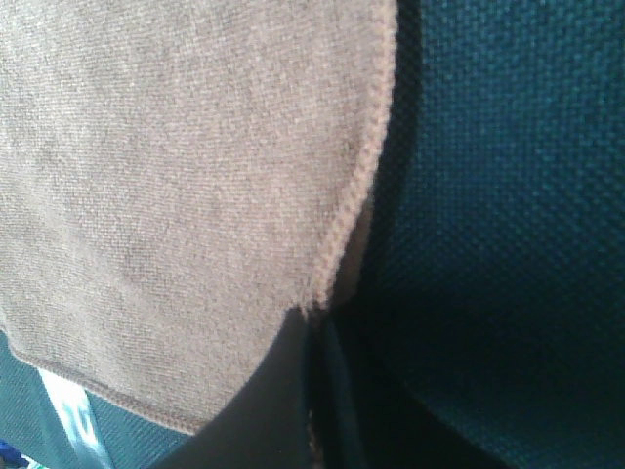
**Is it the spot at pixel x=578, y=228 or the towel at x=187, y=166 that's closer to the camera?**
spot at pixel x=578, y=228

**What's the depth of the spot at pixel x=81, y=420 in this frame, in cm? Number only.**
20.7

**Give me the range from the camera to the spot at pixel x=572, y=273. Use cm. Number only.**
8.7

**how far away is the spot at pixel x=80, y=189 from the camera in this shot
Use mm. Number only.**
150

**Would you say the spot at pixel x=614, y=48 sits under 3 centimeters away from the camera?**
No.

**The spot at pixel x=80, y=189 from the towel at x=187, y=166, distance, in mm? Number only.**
44

